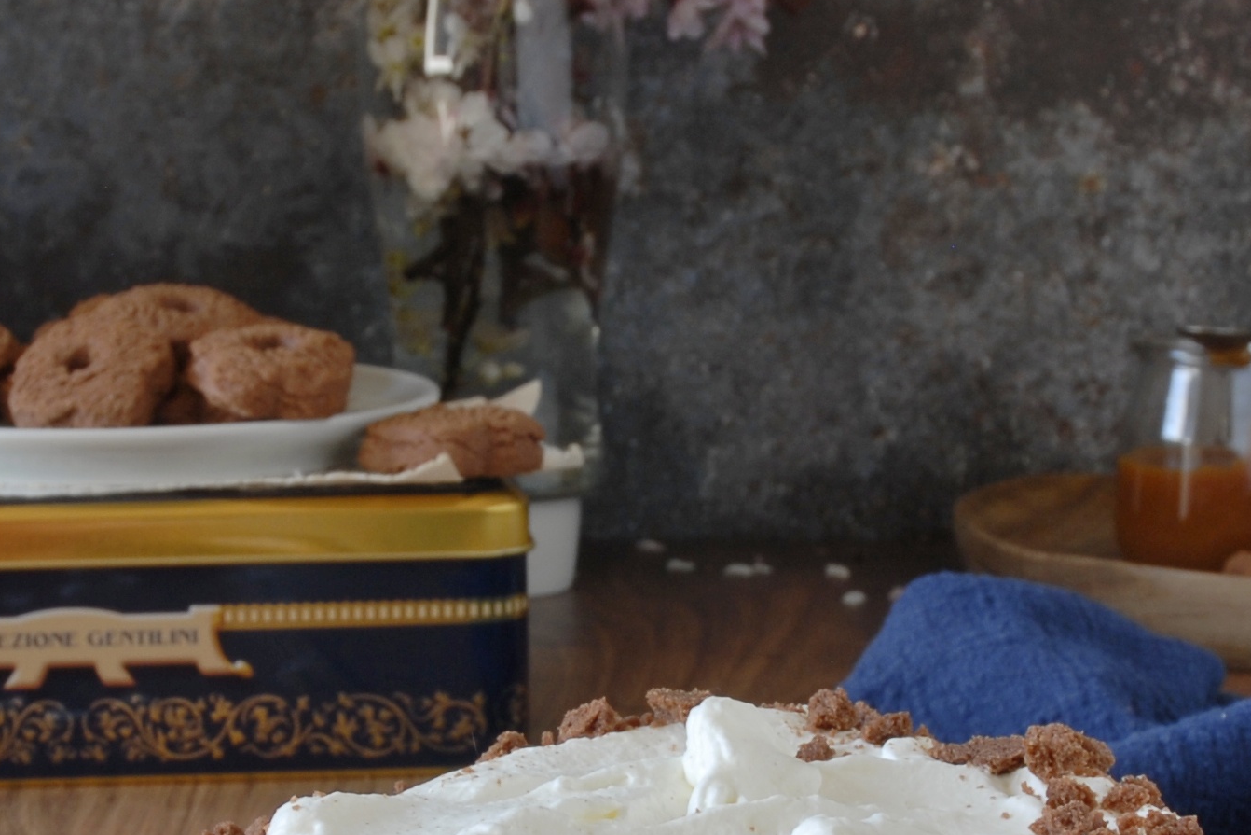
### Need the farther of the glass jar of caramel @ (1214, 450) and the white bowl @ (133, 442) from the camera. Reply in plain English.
From the camera's viewpoint, the farther of the glass jar of caramel @ (1214, 450) and the white bowl @ (133, 442) is the glass jar of caramel.

